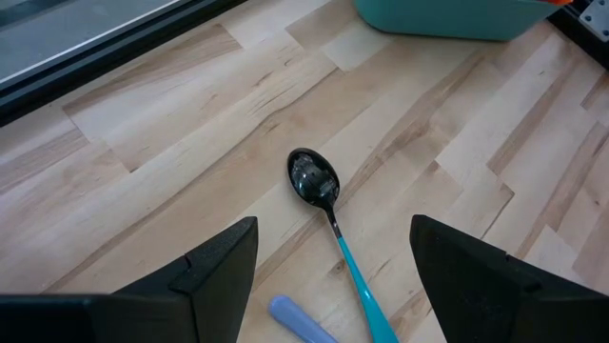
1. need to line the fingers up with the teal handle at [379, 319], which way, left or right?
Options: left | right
right
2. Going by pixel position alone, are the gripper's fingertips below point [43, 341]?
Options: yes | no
no
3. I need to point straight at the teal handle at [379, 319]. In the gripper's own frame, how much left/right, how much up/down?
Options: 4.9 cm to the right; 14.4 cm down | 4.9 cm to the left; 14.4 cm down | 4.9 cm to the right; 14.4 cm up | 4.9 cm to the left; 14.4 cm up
4.9 cm to the right; 14.4 cm down
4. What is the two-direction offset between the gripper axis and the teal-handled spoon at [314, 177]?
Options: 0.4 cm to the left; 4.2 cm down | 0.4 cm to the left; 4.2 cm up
0.4 cm to the left; 4.2 cm down
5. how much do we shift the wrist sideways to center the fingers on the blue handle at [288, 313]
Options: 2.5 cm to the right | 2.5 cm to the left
2.5 cm to the left
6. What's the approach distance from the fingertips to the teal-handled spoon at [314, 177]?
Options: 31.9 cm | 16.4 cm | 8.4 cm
16.4 cm
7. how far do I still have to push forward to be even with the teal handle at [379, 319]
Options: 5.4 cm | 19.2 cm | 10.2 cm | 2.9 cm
10.2 cm
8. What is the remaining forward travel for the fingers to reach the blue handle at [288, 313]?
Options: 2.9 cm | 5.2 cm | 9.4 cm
9.4 cm
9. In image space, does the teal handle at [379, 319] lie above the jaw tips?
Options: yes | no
no
